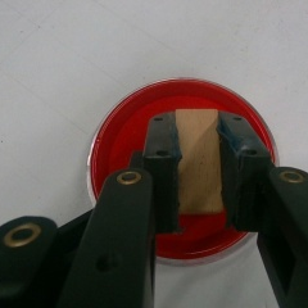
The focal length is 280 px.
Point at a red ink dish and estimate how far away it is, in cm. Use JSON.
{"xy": [121, 154], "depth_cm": 11.7}
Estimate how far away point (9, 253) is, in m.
0.055
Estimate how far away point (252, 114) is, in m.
0.120
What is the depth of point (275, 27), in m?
0.148
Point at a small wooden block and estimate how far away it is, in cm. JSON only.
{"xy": [199, 159], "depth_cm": 9.9}
